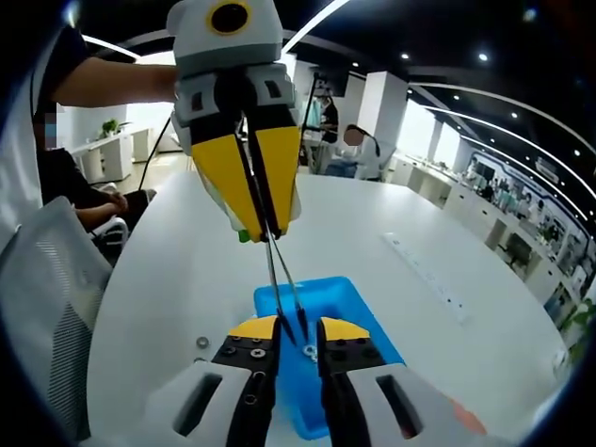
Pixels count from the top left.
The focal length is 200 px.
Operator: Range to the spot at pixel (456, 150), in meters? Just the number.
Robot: 3.924
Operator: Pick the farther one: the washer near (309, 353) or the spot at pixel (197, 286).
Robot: spot at pixel (197, 286)
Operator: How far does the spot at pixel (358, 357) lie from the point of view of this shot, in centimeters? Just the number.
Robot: 6.6
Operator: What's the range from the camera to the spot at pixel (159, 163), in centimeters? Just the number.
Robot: 287.0
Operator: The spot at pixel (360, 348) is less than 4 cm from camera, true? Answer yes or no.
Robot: no
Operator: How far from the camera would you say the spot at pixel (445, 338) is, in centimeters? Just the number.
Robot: 21.2
